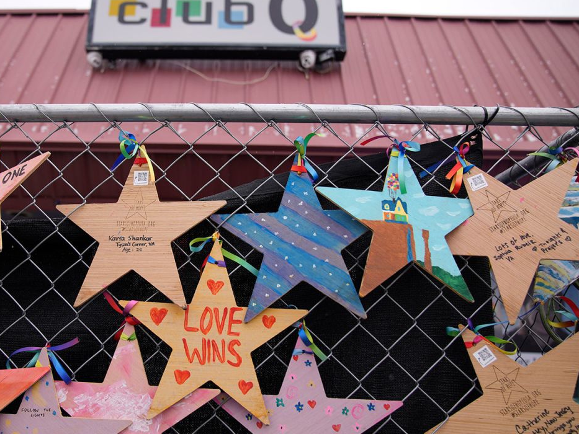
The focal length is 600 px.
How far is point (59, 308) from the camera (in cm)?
104.6
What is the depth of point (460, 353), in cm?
97.6
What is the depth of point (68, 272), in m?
1.061
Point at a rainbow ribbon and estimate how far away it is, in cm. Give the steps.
Position in the image: (49, 354)
Opposite edges: (8, 356), (79, 342)
Span in the image = √((79 − 8)² + (356 − 342)²) = 72 px
True span ≈ 11.7 cm
Distance from the camera = focal length × true span / span in the image = 600 × 11.7 / 72 = 97.5 cm
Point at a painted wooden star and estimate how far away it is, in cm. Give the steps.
Position in the image: (211, 341)
Opposite edges: (212, 380), (215, 241)
Span in the image = √((215 − 212)² + (380 − 241)²) = 139 px
True span ≈ 21.8 cm
Distance from the camera = focal length × true span / span in the image = 600 × 21.8 / 139 = 94.1 cm
